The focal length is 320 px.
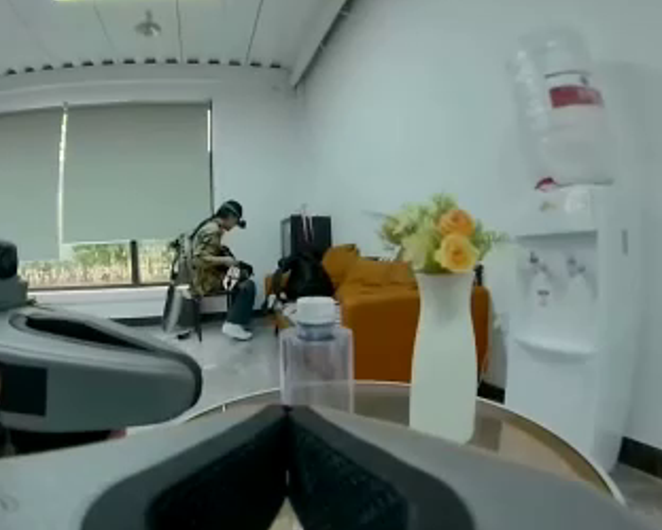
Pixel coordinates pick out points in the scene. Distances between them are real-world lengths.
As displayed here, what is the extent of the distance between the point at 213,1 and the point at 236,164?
173.1 cm

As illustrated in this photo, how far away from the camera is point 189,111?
333.7 cm

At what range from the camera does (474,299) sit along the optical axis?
1.366 meters

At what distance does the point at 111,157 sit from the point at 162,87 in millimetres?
1031

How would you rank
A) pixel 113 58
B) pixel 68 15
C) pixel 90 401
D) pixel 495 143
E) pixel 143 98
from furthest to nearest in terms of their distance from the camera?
1. pixel 143 98
2. pixel 113 58
3. pixel 68 15
4. pixel 495 143
5. pixel 90 401

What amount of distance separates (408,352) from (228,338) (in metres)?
2.046

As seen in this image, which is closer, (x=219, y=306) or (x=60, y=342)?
(x=60, y=342)

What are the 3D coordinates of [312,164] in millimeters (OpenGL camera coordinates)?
(-189, 1121, -3450)

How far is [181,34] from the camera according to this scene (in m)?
2.540

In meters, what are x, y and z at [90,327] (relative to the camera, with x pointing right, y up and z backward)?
(-0.119, -0.033, -0.133)

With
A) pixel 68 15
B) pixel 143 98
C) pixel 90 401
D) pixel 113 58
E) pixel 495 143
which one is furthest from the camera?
pixel 143 98

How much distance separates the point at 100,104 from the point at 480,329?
4.263 m

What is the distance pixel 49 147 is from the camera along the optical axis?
271.0cm

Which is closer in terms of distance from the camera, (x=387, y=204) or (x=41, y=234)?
(x=387, y=204)

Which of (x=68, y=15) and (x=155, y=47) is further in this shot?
(x=155, y=47)

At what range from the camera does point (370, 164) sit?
2321 mm

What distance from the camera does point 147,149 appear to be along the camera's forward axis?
10.392ft

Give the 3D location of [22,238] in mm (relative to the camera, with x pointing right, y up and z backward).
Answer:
(-3458, 253, -2650)

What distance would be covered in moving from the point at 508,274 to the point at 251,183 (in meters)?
2.929

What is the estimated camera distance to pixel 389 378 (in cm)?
122.4

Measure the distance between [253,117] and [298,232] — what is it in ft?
5.302

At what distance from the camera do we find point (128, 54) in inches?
103.51

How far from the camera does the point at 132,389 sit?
10.3 centimetres
